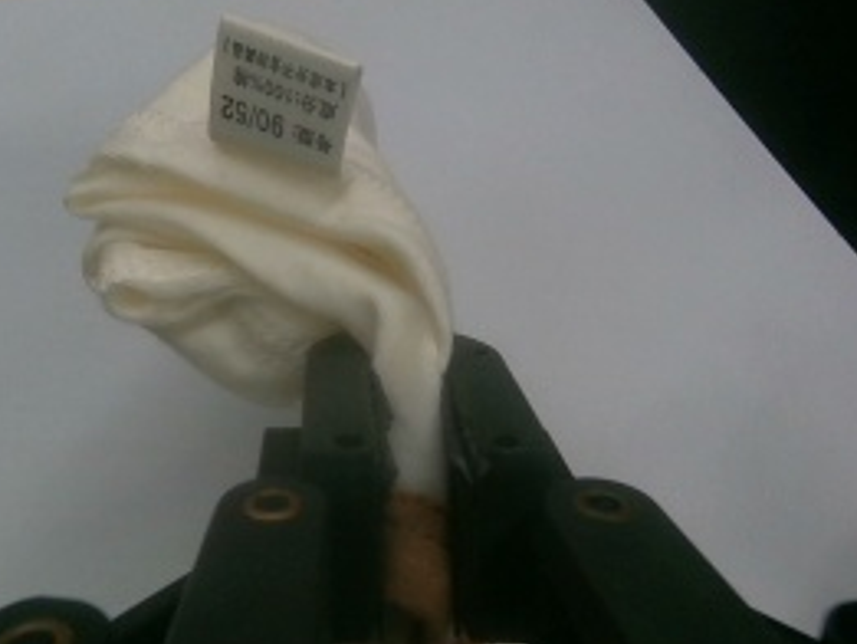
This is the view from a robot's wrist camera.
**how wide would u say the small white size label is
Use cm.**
2.0 cm wide.

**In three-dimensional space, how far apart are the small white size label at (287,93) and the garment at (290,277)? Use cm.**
Roughly 2.5 cm.

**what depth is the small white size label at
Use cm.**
9.7 cm or so.

